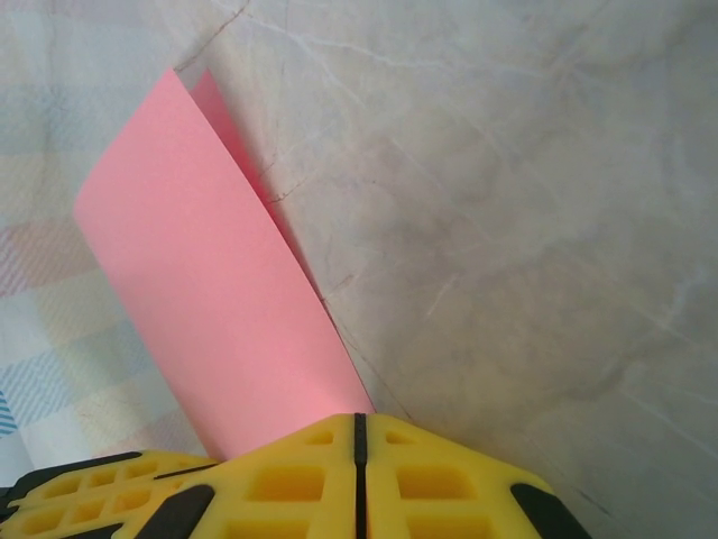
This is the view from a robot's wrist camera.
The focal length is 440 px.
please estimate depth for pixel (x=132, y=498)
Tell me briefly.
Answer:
Pixel (x=132, y=498) sits about 13.9 cm away.
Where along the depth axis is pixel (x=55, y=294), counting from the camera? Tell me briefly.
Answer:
Roughly 23.7 cm.
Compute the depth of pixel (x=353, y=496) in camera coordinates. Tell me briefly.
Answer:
6.1 cm from the camera.
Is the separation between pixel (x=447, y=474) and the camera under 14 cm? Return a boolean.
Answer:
True
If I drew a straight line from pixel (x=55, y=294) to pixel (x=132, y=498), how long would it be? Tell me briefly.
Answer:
About 14.6 cm.
